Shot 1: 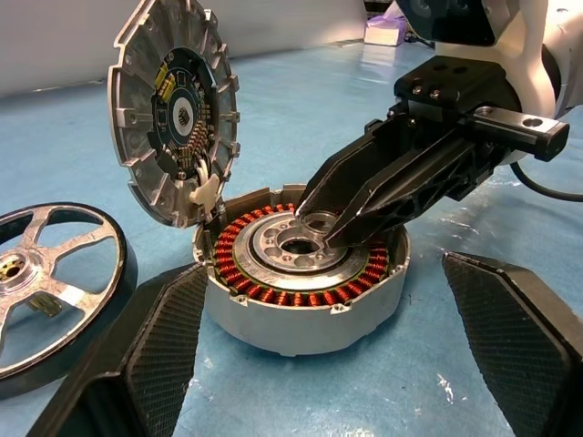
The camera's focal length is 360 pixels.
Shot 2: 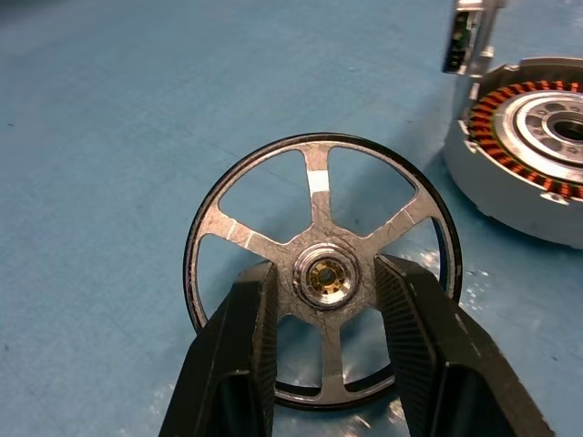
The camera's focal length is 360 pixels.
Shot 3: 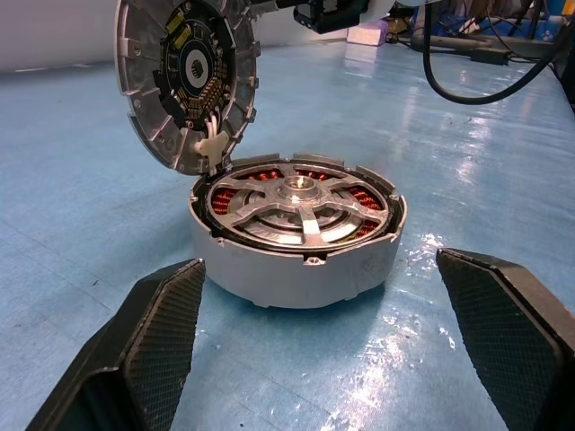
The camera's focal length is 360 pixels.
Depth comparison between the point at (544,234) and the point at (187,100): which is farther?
The point at (544,234).

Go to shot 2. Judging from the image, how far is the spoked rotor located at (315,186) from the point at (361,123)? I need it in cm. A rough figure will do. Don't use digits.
Twelve centimetres.

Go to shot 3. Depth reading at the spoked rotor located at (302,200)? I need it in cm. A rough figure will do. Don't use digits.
Fifteen centimetres.

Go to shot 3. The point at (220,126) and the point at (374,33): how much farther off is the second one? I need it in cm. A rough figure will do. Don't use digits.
Eighty centimetres.

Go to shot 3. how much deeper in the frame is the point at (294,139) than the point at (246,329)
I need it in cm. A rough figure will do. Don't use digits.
Eighteen centimetres.

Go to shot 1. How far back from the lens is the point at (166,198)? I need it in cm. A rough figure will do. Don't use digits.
Fourteen centimetres.

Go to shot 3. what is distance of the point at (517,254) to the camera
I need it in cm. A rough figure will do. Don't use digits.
Eighteen centimetres.

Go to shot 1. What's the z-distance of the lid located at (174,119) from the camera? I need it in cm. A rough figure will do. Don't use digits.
Fourteen centimetres.

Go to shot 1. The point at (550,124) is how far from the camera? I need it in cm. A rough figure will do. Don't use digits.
Thirteen centimetres.

